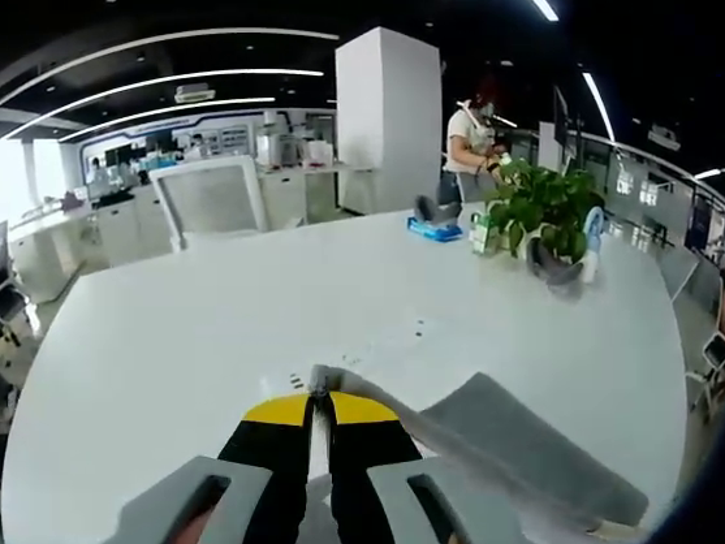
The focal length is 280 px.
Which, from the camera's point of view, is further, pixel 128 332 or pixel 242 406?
pixel 128 332

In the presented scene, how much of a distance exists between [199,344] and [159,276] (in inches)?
12.53

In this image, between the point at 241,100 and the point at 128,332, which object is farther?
the point at 241,100

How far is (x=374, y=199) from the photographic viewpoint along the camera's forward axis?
335.8 centimetres

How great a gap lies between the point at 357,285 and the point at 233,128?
6.39 meters

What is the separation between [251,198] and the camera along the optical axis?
868 millimetres

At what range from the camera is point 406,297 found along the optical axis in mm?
521

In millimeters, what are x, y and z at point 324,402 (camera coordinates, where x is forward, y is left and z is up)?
(108, 15, -56)

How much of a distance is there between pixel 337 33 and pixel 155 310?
14.148 ft

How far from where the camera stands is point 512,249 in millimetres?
648

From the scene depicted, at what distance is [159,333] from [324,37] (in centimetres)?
437.5

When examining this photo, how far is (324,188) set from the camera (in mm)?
4270

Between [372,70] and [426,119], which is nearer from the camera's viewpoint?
[372,70]

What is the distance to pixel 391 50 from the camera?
257.4cm

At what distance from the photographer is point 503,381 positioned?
1.068ft

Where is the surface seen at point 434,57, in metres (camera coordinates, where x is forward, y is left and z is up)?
(2.891, -1.102, 2.939)

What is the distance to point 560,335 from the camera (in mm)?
409
